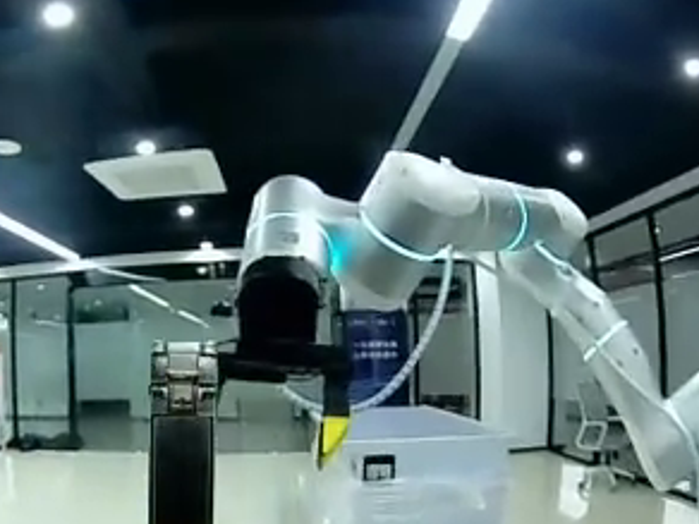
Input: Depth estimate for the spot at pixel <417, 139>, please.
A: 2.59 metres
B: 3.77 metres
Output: B: 3.77 metres
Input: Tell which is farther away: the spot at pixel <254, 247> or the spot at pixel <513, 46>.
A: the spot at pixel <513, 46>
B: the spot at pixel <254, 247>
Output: A: the spot at pixel <513, 46>
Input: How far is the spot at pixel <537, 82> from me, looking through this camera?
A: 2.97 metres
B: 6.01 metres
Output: A: 2.97 metres
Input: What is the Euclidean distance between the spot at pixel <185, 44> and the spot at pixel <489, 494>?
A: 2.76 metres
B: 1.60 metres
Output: A: 2.76 metres
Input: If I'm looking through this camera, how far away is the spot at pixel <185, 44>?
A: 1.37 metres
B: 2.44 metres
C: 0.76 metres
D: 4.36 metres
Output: B: 2.44 metres
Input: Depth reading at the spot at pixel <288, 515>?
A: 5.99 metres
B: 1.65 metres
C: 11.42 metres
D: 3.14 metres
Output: D: 3.14 metres
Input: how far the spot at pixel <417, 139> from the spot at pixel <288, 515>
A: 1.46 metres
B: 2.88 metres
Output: B: 2.88 metres
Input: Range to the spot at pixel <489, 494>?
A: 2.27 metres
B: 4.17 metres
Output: A: 2.27 metres
